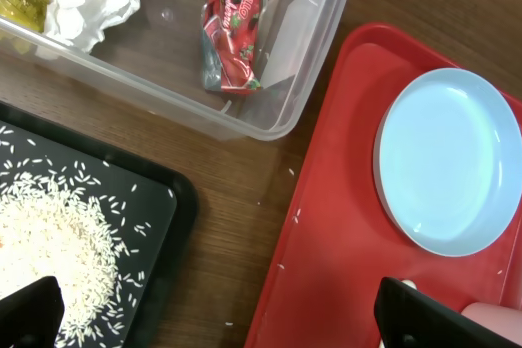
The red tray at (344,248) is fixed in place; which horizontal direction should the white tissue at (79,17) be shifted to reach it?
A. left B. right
B
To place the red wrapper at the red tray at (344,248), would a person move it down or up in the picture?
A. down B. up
A
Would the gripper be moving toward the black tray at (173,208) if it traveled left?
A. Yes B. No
A
